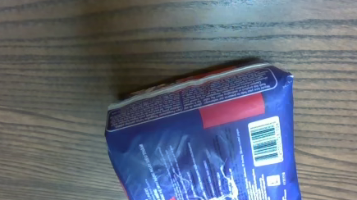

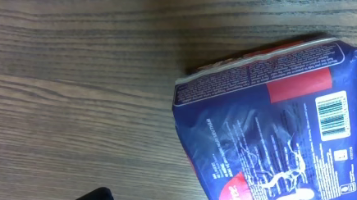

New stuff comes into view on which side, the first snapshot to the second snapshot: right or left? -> left
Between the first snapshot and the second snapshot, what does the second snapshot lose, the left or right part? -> right
